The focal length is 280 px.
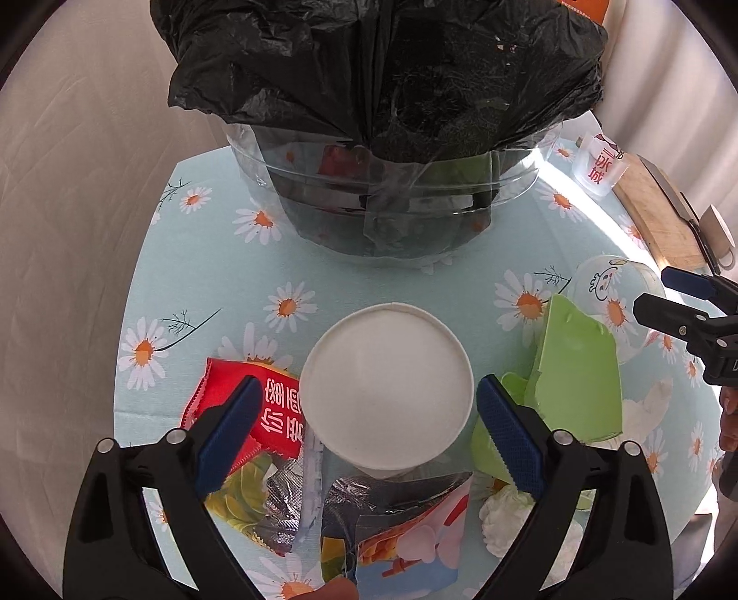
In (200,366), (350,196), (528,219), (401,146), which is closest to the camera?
(401,146)

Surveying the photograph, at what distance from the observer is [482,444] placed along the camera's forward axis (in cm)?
13.6

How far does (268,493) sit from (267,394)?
5.9cm

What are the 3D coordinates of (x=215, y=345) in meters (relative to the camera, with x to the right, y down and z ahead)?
(-0.108, 0.032, 0.178)

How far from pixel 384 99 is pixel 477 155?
4.6 cm

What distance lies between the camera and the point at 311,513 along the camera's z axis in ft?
0.431

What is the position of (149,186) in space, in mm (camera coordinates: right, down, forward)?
(-490, -254, 458)

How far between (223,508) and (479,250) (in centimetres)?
25.8

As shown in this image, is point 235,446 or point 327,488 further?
point 327,488

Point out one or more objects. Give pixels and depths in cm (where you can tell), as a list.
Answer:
- foil snack bag (397, 531)
- red snack wrapper (258, 416)
- upturned white paper cup (388, 383): 8.3 cm
- green plastic box (577, 374): 13.6 cm
- black bag (383, 116): 8.0 cm

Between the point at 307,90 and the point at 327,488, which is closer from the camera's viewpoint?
the point at 307,90

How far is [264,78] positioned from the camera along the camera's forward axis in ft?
0.197

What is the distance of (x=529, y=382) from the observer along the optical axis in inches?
4.84

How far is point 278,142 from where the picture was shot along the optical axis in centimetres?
10.4

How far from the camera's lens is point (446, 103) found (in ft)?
0.244

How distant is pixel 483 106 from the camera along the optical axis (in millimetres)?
74

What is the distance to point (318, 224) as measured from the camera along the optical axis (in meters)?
0.149
